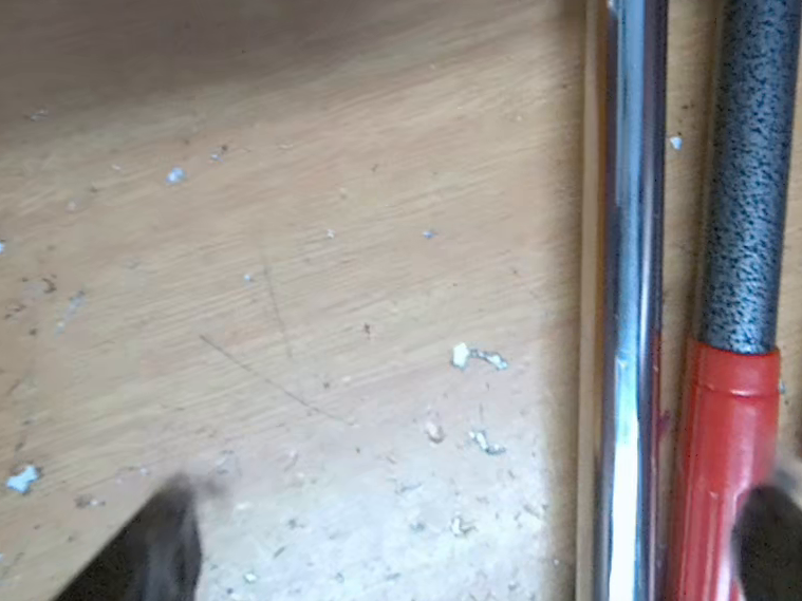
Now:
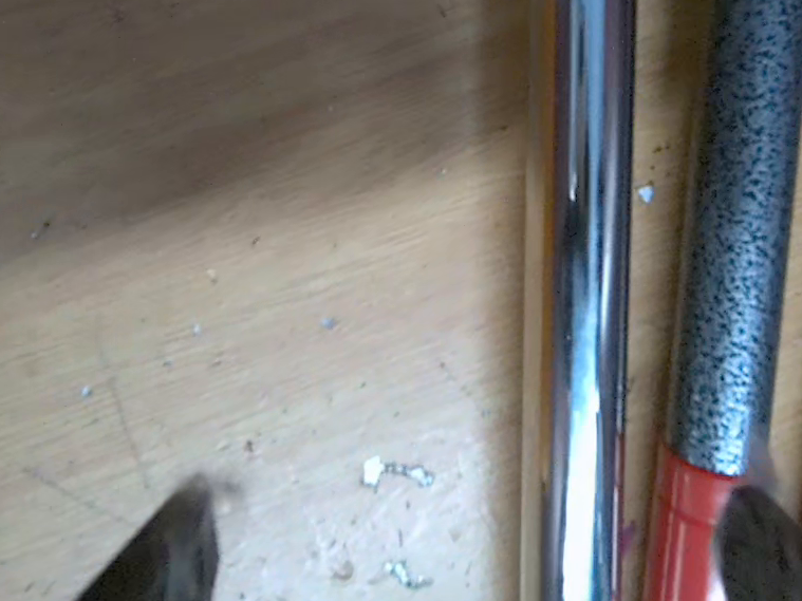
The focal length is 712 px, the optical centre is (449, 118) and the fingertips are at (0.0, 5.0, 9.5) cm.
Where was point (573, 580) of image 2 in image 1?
[620, 468]
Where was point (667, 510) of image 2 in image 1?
[695, 388]
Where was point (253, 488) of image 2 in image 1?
[369, 362]
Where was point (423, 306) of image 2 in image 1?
[501, 224]
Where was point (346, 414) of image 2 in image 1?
[441, 308]
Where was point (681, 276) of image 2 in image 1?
[704, 202]
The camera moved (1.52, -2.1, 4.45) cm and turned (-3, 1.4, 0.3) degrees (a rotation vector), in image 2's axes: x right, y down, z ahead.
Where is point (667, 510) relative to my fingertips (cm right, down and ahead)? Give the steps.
Same point in image 1: (695, 388)
Lens distortion: small
Corrected for the turn = (695, 388) rotated by (3, -1.4, -0.3) degrees = (673, 343)
Shift in y = 343 − 510 = -167 px
Pixels from centre = 343 − 118 = 225 px
Depth = (focal length × move down − pixels from centre × move ahead) / shift = (712 × (-2.1) − 225 × 4.45) / (-167) = (-1495.2 − 1001.25) / (-167) = -2496.45 / (-167) = 14.9 cm
Right of the camera ≈ 4.6 cm
Down from the camera ≈ 7.6 cm
Offset = (right, down, depth) − fingertips = (4.6, 7.6, 14.9) − (0.0, 5.0, 9.5) = (4.6, 2.6, 5.4) cm
Would the fingertips close on that exact spot? no
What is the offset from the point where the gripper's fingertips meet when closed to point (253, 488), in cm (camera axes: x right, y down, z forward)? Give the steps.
Same point in image 1: (369, 362)
Lens distortion: small
Corrected for the turn = (369, 362) rotated by (3, -1.4, -0.3) degrees = (354, 322)
Shift in y = 322 − 488 = -166 px
Pixels from centre = 322 − 118 = 204 px
Depth = (focal length × move down − pixels from centre × move ahead) / shift = (712 × (-2.1) − 204 × 4.45) / (-166) = (-1495.2 − 907.8) / (-166) = -2403 / (-166) = 14.5 cm
Right of the camera ≈ -4.0 cm
Down from the camera ≈ 7.1 cm
Offset = (right, down, depth) − fingertips = (-4.0, 7.1, 14.5) − (0.0, 5.0, 9.5) = (-4.0, 2.1, 5.0) cm
Would the fingertips close on that exact spot? no
